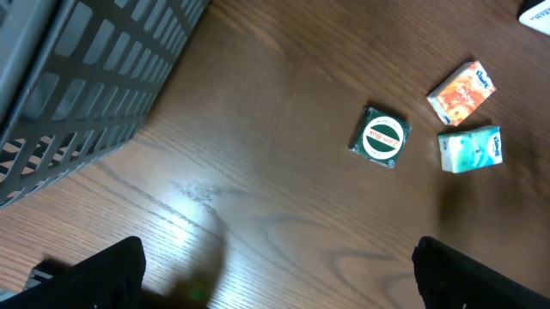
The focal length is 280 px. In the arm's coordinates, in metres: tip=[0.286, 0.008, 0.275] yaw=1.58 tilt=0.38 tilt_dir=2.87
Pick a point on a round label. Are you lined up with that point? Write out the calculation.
Round label: pixel (382, 133)
Where the gripper would land: (252, 160)
Error right in the image ≈ 0.166 m
Error up in the image ≈ 0.039 m
Image right, in the arm's axes = (cos(yaw), sin(yaw)) = (cos(1.58), sin(1.58)) = (-0.009, 1.000)
Image up, in the arm's axes = (-sin(yaw), cos(yaw)) = (-1.000, -0.009)
Move = error right · image right + error up · image up = 0.166 · (-0.009, 1.000) + 0.039 · (-1.000, -0.009) = (-0.040, 0.166) m
New position = tip + move = (0.286, 0.008) + (-0.040, 0.166) = (0.246, 0.174) m
Distance to move = √((-0.040)² + 0.166²) = 0.171 m
Lined up (within 0.02 m)? 0.171 ≥ 0.02, so no
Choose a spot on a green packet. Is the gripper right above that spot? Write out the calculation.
Green packet: pixel (470, 148)
Where the gripper would land: (252, 160)
Error right in the image ≈ 0.286 m
Error up in the image ≈ 0.020 m
Image right, in the arm's axes = (cos(yaw), sin(yaw)) = (cos(1.58), sin(1.58)) = (-0.009, 1.000)
Image up, in the arm's axes = (-sin(yaw), cos(yaw)) = (-1.000, -0.009)
Move = error right · image right + error up · image up = 0.286 · (-0.009, 1.000) + 0.020 · (-1.000, -0.009) = (-0.023, 0.286) m
New position = tip + move = (0.286, 0.008) + (-0.023, 0.286) = (0.263, 0.294) m
Distance to move = √((-0.023)² + 0.286²) = 0.287 m
Lined up (within 0.02 m)? 0.287 ≥ 0.02, so no
